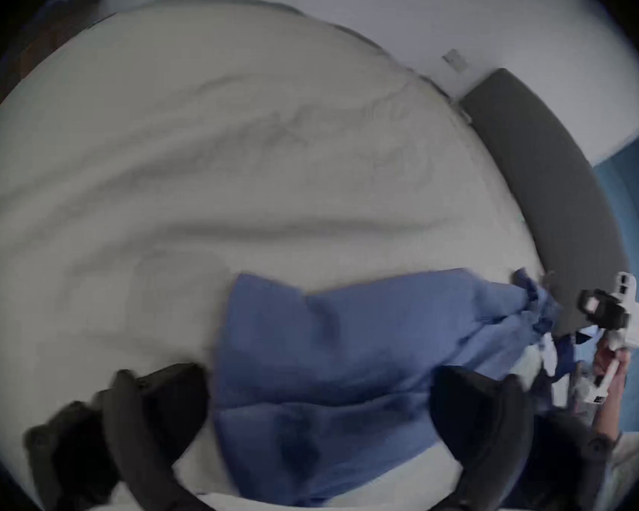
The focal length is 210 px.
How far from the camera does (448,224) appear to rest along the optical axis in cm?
18.2

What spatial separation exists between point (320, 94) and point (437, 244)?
0.621 ft

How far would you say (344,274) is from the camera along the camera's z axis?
0.117 metres

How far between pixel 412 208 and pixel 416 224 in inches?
0.58

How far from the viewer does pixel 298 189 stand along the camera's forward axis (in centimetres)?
12.4

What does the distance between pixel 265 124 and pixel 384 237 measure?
117 mm

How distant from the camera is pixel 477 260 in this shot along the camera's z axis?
7.32 inches

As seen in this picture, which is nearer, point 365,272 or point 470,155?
point 365,272

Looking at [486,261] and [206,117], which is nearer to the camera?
[206,117]

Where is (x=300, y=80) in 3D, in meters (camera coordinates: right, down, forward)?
(-0.022, -0.193, 0.186)

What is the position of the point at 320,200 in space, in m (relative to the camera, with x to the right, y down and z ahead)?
(0.001, -0.034, 0.127)

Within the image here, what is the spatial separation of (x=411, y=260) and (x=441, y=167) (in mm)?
172

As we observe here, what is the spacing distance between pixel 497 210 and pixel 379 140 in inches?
10.68

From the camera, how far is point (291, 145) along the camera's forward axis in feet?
0.449

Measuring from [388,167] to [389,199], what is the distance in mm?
39

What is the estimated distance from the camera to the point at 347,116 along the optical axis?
185 millimetres

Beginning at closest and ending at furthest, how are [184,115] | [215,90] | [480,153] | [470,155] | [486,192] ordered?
[184,115] → [215,90] → [486,192] → [470,155] → [480,153]

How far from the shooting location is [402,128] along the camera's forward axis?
228mm

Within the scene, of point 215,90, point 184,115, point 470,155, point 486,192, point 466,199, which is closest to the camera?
point 184,115

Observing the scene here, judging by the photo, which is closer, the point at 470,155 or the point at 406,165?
the point at 406,165

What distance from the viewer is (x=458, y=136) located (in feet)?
1.157

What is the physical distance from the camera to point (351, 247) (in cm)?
12.4

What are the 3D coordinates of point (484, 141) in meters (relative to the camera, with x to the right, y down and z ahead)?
(0.568, -0.409, 0.532)
